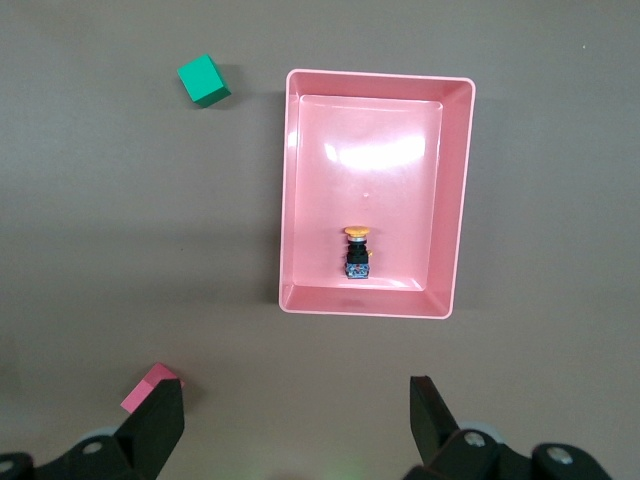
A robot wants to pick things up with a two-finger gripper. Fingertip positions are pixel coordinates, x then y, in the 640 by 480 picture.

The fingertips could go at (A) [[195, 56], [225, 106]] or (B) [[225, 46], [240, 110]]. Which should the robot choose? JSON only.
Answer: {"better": "A", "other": "slips"}

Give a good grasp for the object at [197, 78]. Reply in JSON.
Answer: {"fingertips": [[186, 95], [228, 71]]}

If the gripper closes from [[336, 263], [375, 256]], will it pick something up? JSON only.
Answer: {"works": true}

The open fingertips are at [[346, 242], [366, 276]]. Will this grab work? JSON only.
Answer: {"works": false, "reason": "blocked"}

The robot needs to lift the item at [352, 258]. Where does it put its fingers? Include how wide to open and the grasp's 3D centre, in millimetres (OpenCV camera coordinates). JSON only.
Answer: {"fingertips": [[340, 252], [373, 251]], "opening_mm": 52, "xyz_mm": [55, 16, 613]}

